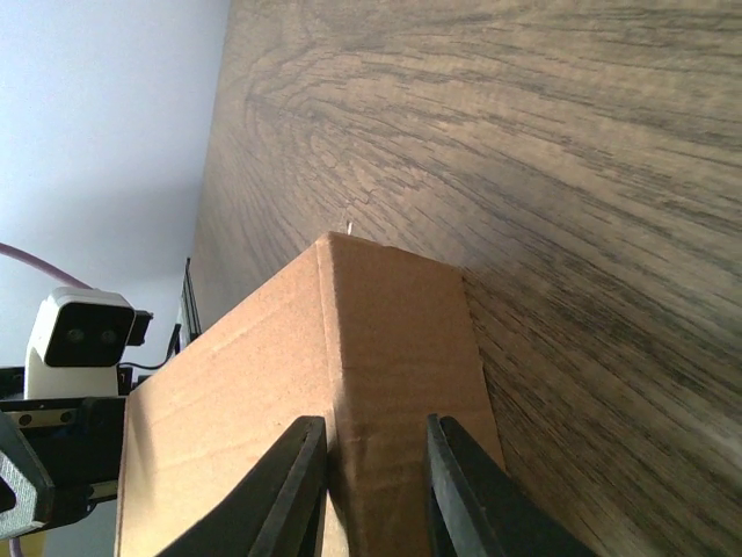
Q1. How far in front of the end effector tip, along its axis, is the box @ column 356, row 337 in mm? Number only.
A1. 11

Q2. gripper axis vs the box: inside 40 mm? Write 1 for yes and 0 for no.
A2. 1

